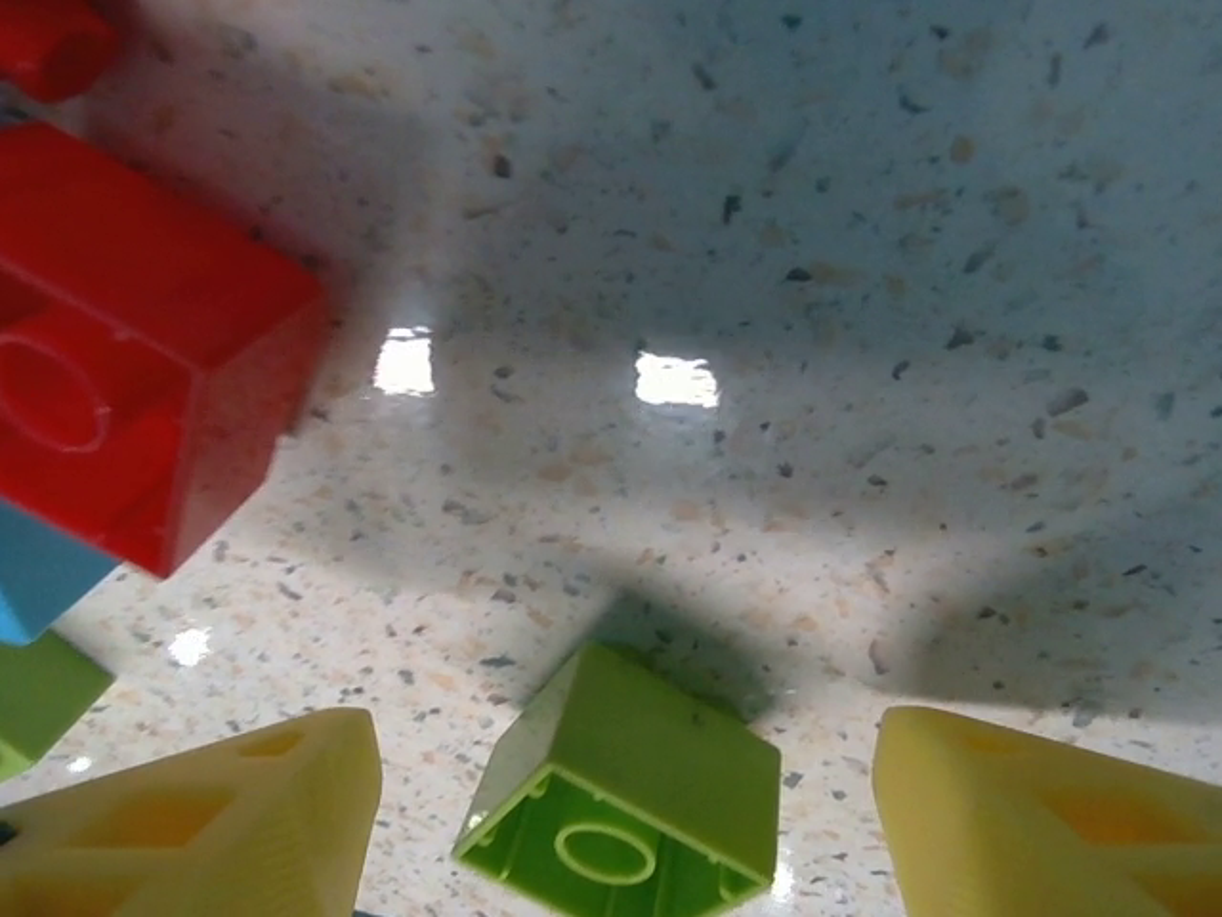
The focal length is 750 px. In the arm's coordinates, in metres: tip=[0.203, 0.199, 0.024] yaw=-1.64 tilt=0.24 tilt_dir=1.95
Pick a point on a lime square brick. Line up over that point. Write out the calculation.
Lime square brick: pixel (640, 765)
Where the gripper would land: (624, 743)
Gap right in the picture ≈ 0.002 m
Gap up in the picture ≈ 0.000 m
Picture right, in the arm's axes = (cos(yaw), sin(yaw)) = (cos(-1.64), sin(-1.64)) = (-0.069, -0.998)
Picture up, in the arm's axes = (-sin(yaw), cos(yaw)) = (0.998, -0.069)
Move = gap right × picture right + gap up × picture up = 0.002 × (-0.069, -0.998) + 0.000 × (0.998, -0.069) = (0.000, -0.002) m
Target = tip + move = (0.203, 0.199) + (0.000, -0.002) = (0.203, 0.197) m
Distance to move = √(0.000² + (-0.002)²) = 0.002 m
Lined up before moving (within 0.02 m)? 0.002 < 0.02, so yes
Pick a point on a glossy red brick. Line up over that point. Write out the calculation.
Glossy red brick: pixel (134, 363)
Where the gripper would land: (624, 743)
Gap right in the picture ≈ -0.047 m
Gap up in the picture ≈ 0.050 m
Picture right, in the arm's axes = (cos(yaw), sin(yaw)) = (cos(-1.64), sin(-1.64)) = (-0.069, -0.998)
Picture up, in the arm's axes = (-sin(yaw), cos(yaw)) = (0.998, -0.069)
Move = gap right × picture right + gap up × picture up = -0.047 × (-0.069, -0.998) + 0.050 × (0.998, -0.069) = (0.053, 0.043) m
Target = tip + move = (0.203, 0.199) + (0.053, 0.043) = (0.256, 0.242) m
Distance to move = √(0.053² + 0.043²) = 0.068 m
Lined up before moving (within 0.02 m)? 0.068 ≥ 0.02, so no
